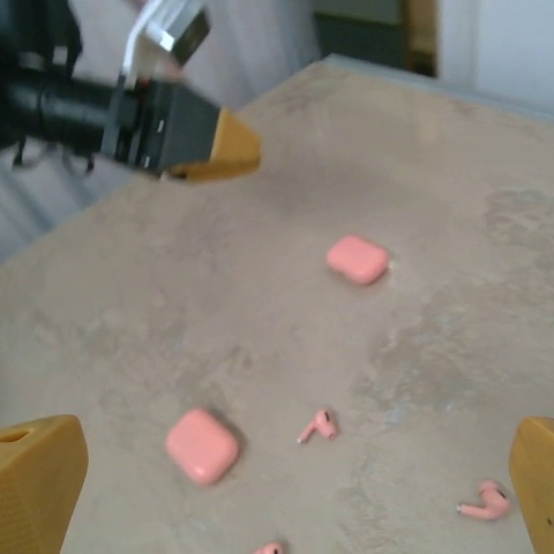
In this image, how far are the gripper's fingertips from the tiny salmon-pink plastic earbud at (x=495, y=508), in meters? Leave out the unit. 0.268
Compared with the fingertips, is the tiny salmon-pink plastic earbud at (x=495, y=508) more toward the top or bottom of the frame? bottom
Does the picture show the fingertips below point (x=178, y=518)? no
